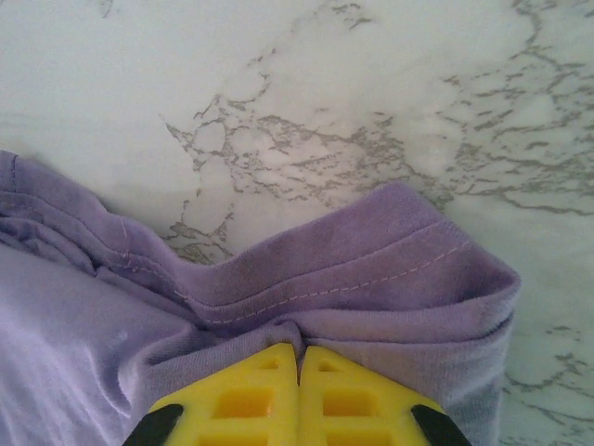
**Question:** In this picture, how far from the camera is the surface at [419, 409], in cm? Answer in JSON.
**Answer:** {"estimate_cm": 6.2}

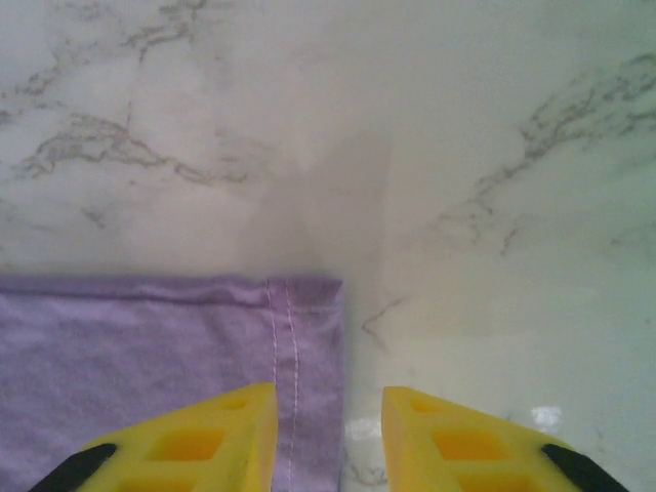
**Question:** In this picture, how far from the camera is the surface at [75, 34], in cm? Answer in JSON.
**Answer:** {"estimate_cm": 10.2}

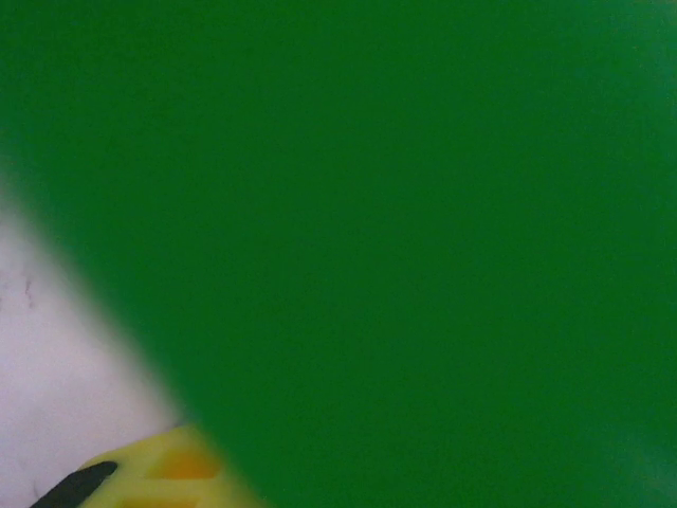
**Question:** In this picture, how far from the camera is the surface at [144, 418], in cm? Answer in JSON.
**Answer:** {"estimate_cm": 10.5}

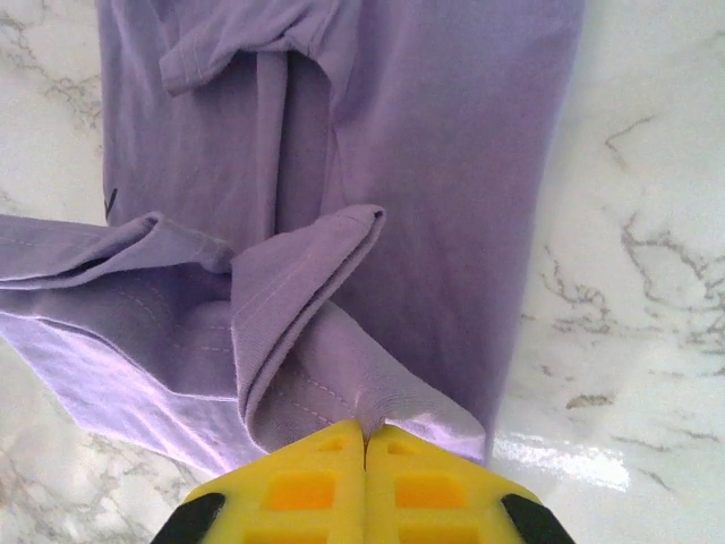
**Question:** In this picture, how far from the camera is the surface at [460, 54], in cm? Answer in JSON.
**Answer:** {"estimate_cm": 14.0}

